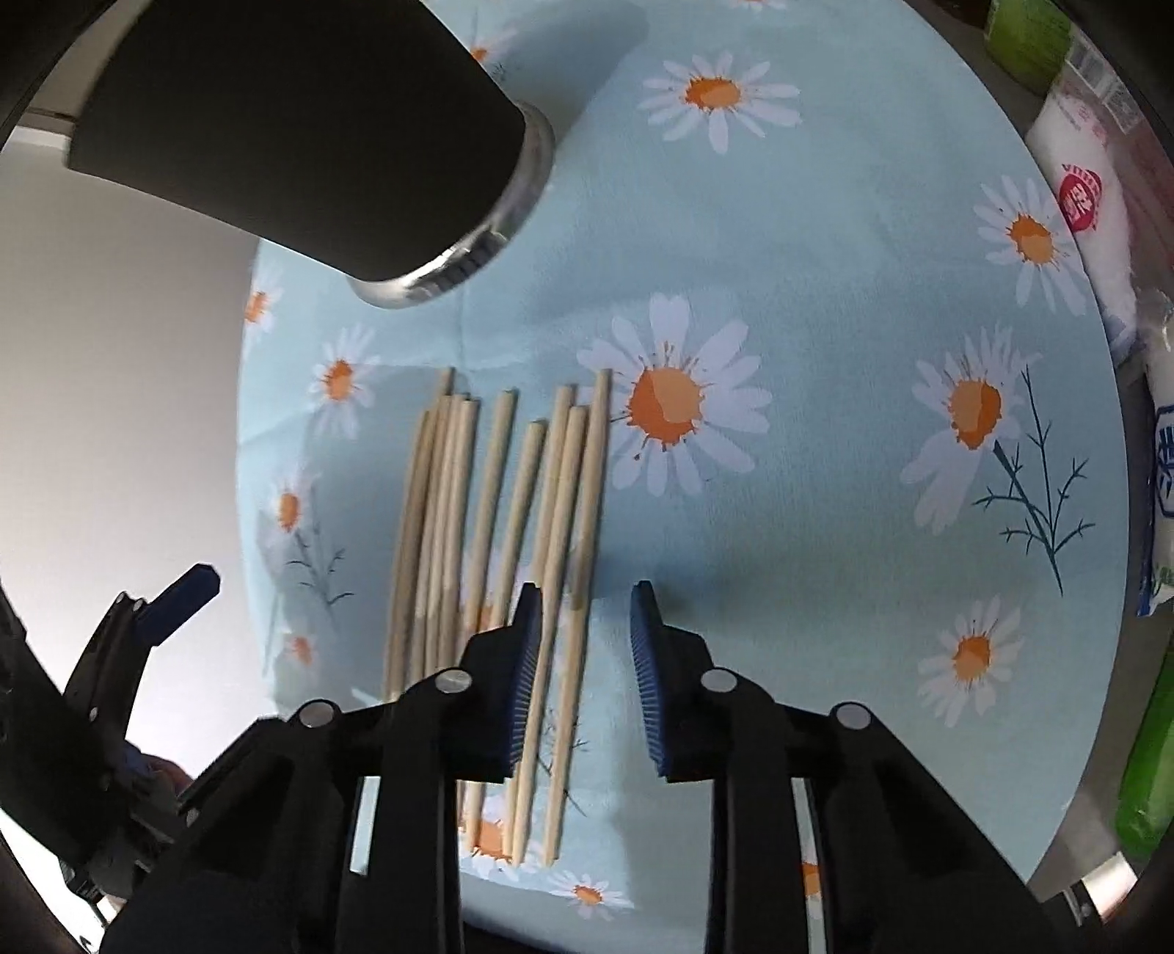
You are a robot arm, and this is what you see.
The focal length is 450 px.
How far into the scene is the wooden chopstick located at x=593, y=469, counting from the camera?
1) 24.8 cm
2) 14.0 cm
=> 2) 14.0 cm
